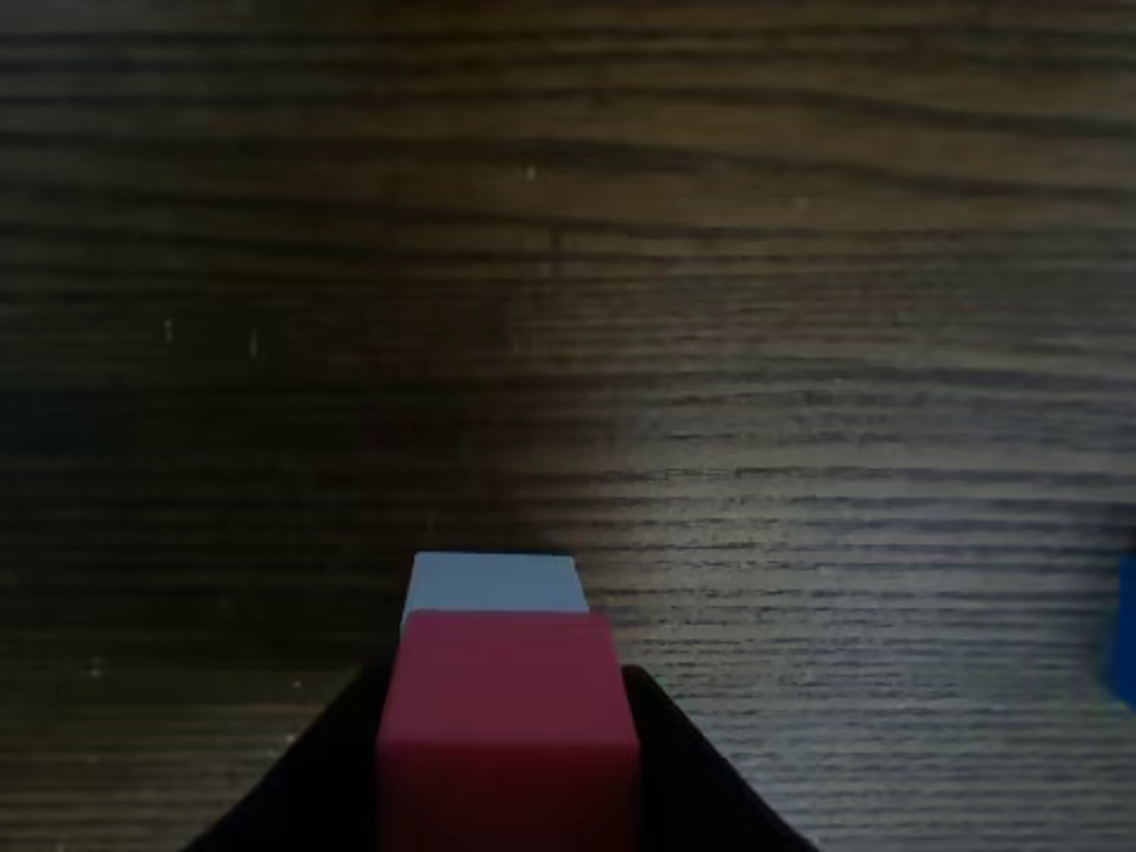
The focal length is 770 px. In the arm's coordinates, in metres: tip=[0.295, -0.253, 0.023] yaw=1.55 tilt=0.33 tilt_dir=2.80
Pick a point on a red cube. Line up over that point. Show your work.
Red cube: at (505, 737)
Where the gripper would land: (498, 712)
Gap right in the picture ≈ 0.000 m
Gap up in the picture ≈ 0.011 m (as if seen from straight overhead; perspective puts the point's pixel below the landing spot)
Picture right, in the arm's axes = (cos(yaw), sin(yaw)) = (cos(1.55), sin(1.55)) = (0.021, 1.000)
Picture up, in the arm's axes = (-sin(yaw), cos(yaw)) = (-1.000, 0.021)
Move = gap right × picture right + gap up × picture up = 0.000 × (0.021, 1.000) + 0.011 × (-1.000, 0.021) = (-0.011, 0.000) m
Goal = tip + move = (0.295, -0.253) + (-0.011, 0.000) = (0.284, -0.253) m
Length of the move = √((-0.011)² + 0.000²) = 0.011 m
Lined up before the move (within 0.02 m)? 0.011 < 0.02, so yes
